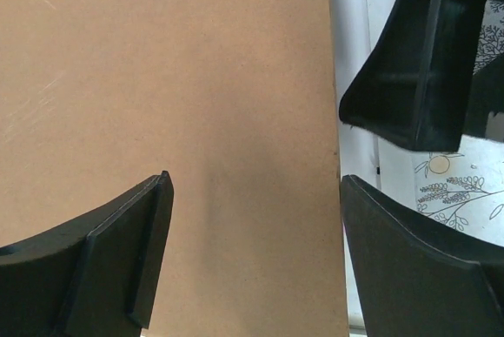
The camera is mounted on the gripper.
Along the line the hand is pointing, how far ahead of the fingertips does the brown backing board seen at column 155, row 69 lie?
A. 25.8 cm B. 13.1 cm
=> B
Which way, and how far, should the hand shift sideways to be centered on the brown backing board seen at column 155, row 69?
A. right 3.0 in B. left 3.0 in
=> B
